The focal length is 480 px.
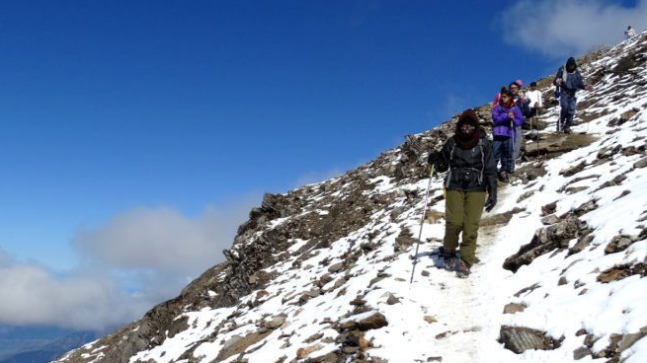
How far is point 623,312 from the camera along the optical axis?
7.58 metres

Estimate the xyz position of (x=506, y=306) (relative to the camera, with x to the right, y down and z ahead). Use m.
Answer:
(3.66, 2.56, 10.03)

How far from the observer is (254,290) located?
74.4 ft

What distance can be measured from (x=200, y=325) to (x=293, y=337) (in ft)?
41.0

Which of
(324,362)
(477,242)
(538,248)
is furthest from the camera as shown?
(477,242)

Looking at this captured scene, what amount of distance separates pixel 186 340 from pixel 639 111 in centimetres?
2189

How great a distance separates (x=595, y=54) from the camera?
4844 centimetres

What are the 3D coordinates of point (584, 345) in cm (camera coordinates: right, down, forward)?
(384, 246, 744)

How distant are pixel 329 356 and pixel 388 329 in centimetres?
141

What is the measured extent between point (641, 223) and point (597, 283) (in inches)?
86.0

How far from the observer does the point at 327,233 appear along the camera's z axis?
24883 mm

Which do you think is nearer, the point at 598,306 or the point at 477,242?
the point at 598,306

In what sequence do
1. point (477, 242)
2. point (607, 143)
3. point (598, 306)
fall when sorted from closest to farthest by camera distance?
point (598, 306)
point (477, 242)
point (607, 143)

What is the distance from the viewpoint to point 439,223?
57.3ft

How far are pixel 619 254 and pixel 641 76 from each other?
75.5 feet

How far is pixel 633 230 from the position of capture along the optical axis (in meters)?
10.1

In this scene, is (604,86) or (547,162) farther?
(604,86)

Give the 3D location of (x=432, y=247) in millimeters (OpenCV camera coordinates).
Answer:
(3352, 2094, 15405)

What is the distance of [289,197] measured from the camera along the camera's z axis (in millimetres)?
34510

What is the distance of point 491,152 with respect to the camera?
1356 cm

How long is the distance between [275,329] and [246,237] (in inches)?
731

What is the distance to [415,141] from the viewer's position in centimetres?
3120

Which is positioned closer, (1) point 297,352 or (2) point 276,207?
(1) point 297,352
